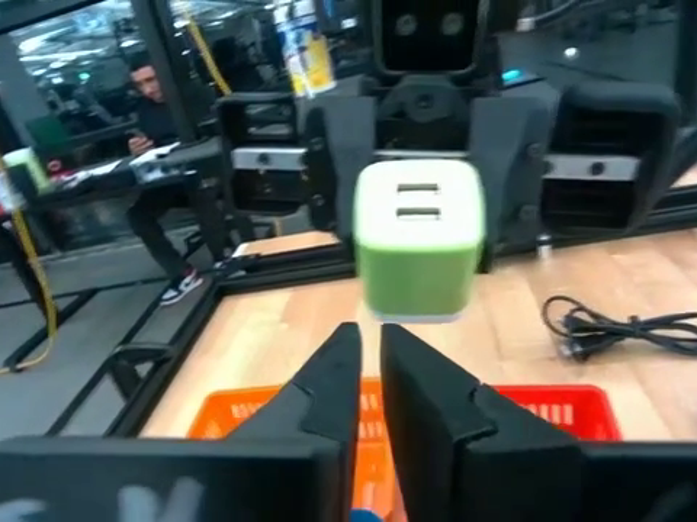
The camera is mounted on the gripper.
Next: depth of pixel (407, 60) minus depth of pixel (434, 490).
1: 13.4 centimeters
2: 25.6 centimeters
1
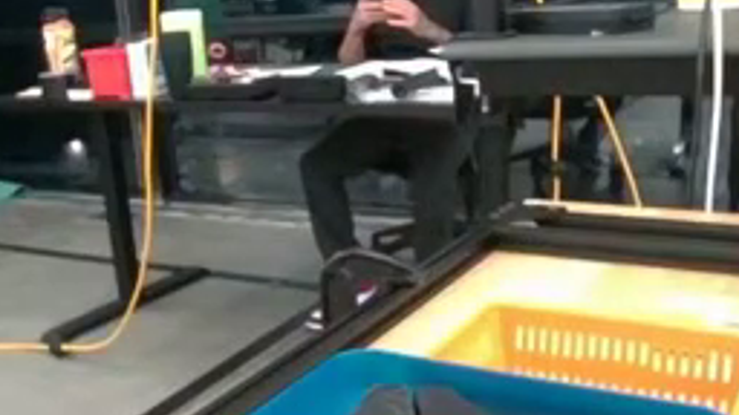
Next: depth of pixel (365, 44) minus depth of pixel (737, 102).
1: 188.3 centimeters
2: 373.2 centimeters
1
